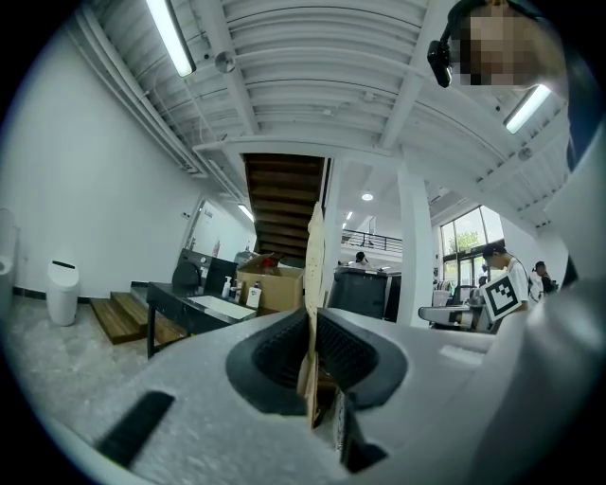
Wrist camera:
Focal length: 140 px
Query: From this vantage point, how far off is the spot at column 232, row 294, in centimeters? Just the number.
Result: 105.0
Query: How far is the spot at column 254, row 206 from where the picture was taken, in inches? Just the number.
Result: 100.4
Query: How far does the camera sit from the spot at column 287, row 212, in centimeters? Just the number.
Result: 261.9
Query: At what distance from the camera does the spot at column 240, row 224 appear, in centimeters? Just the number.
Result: 428.2
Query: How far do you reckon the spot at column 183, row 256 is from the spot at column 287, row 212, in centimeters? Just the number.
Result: 180.7
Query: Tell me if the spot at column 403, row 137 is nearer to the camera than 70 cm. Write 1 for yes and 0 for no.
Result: 0
